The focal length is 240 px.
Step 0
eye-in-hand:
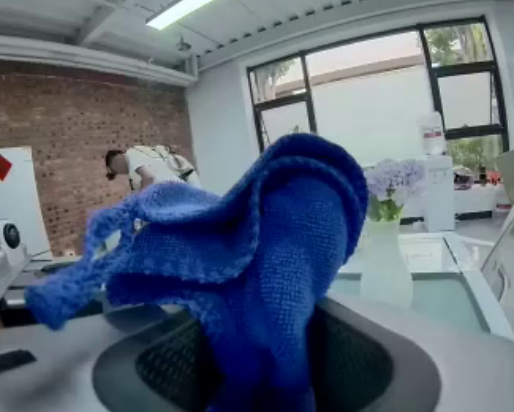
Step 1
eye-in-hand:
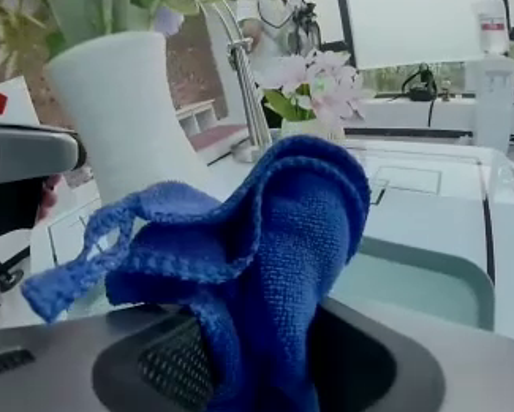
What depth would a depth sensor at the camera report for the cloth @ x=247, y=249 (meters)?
0.08 metres.
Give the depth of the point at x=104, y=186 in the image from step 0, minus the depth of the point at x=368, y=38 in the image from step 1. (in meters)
0.56 metres.
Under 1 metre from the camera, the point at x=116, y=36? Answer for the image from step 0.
No.
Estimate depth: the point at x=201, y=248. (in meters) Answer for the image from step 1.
0.08 metres.
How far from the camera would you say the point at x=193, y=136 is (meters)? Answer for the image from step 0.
4.02 metres.
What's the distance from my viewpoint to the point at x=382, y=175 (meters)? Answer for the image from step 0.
0.34 metres.
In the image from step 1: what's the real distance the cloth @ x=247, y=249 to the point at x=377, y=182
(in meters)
0.31 metres.
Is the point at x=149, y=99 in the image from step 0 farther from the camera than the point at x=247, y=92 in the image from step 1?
Yes.
